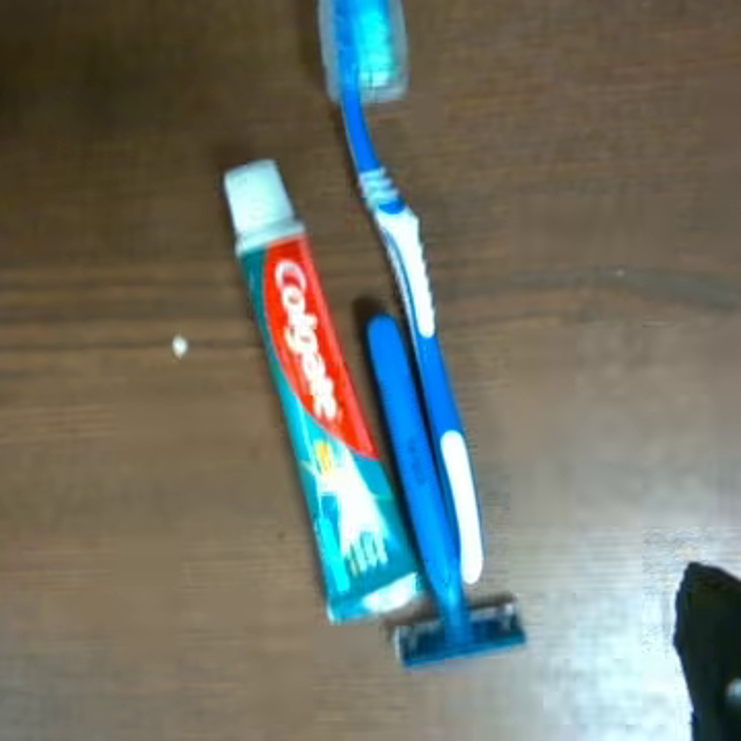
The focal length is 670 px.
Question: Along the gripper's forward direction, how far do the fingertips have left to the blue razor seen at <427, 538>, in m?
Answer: 0.095 m.

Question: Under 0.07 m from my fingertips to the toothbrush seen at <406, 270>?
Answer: Nope.

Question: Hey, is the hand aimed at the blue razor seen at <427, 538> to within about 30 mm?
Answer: Nope.

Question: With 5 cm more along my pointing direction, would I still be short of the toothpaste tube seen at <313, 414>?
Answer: Yep.

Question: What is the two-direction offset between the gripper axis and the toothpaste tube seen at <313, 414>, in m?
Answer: Right by 0.001 m / down by 0.025 m.

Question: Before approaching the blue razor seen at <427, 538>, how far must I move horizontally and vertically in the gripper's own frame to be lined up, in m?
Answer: Right by 0.037 m / down by 0.063 m.

